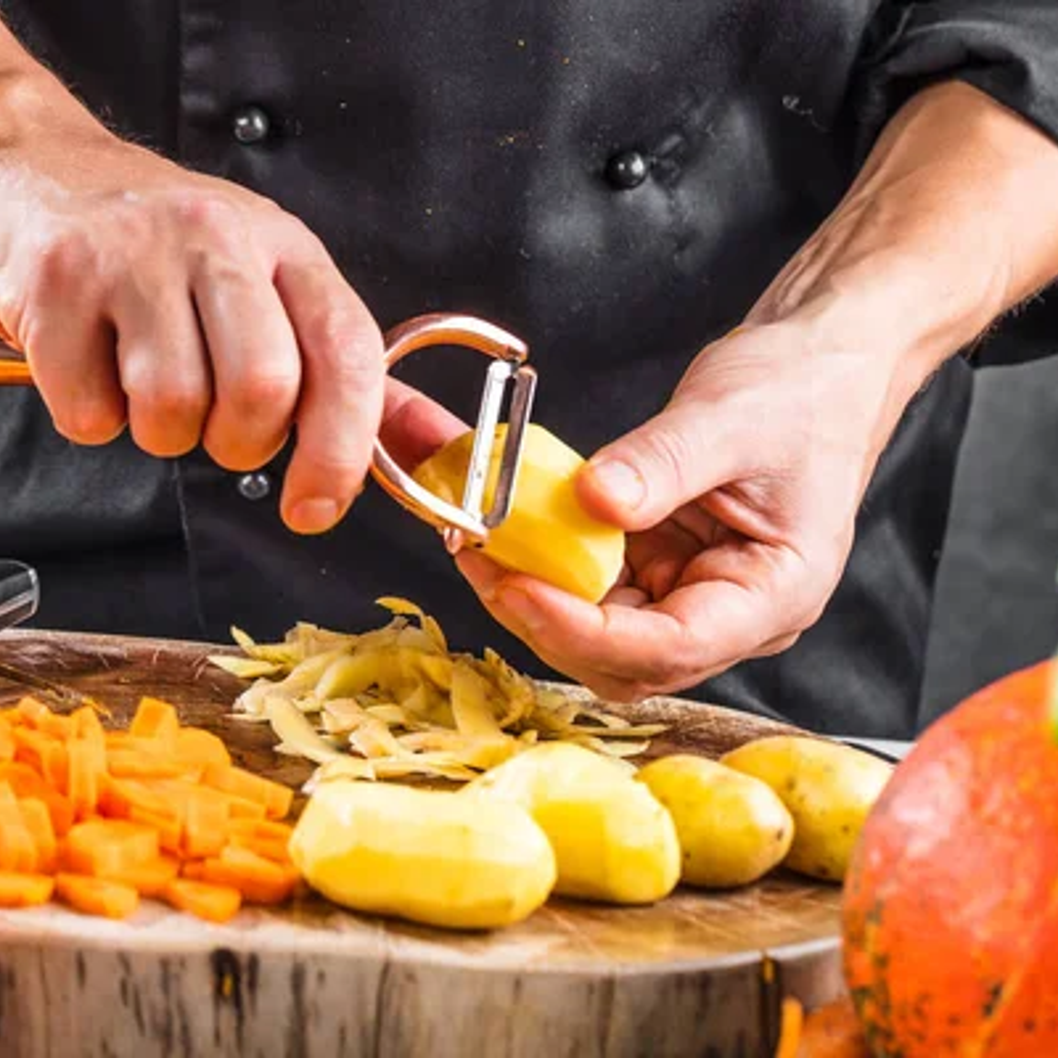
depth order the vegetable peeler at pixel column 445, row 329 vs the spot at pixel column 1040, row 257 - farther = The spot at pixel column 1040, row 257.
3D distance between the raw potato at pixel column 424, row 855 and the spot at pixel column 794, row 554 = 23 cm.
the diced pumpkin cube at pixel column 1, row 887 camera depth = 74 cm.
